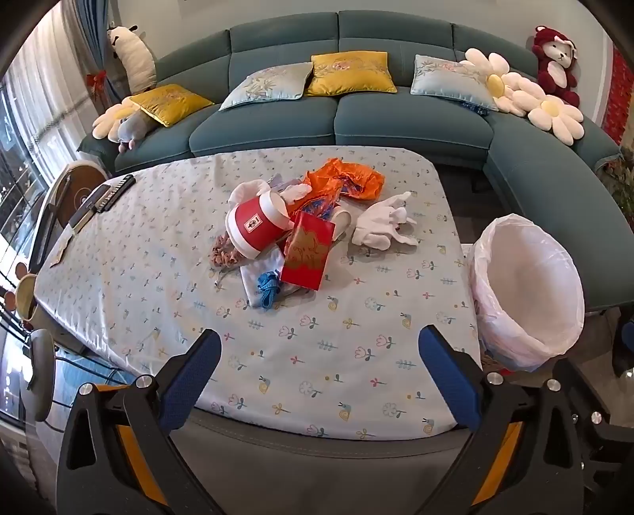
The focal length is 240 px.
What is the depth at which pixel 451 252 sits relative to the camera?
1.118 ft

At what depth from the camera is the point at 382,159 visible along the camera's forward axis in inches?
20.28

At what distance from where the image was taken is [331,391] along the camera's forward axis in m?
0.245

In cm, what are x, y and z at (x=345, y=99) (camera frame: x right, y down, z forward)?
(12.4, -70.9, 92.9)

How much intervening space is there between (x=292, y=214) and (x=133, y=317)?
0.327m

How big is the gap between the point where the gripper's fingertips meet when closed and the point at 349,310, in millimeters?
183

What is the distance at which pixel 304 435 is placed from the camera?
220 millimetres

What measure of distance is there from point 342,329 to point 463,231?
90.1 cm

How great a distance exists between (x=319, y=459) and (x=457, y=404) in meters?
0.203

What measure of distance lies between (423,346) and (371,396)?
17.3cm

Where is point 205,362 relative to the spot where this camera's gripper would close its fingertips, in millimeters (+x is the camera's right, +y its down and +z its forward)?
(-49, 12, -38)

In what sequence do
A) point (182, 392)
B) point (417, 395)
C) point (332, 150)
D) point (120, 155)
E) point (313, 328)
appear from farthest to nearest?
1. point (120, 155)
2. point (332, 150)
3. point (313, 328)
4. point (417, 395)
5. point (182, 392)

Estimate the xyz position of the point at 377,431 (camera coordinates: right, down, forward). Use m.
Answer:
(0.065, 0.189, 0.210)

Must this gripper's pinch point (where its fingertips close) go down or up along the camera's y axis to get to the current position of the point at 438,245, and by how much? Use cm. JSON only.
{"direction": "up", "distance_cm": 5.4}

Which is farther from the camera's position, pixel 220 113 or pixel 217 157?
pixel 220 113

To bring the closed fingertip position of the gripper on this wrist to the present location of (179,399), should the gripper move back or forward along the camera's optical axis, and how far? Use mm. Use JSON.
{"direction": "back", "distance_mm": 63}

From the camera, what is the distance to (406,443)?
0.194 m

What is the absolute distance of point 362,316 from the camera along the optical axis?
29.9cm

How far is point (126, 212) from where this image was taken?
52.4 centimetres

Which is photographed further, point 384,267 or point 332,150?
point 332,150

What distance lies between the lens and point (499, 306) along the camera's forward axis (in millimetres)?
248

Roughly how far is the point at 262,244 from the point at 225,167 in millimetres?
352

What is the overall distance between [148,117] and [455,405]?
1666 millimetres

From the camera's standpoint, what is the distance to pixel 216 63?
114.9cm

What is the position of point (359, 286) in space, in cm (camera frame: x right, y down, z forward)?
(5.6, 3.9, 32.6)

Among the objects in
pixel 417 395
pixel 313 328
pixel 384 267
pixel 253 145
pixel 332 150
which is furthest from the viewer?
pixel 253 145

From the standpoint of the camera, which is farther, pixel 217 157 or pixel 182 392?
pixel 217 157
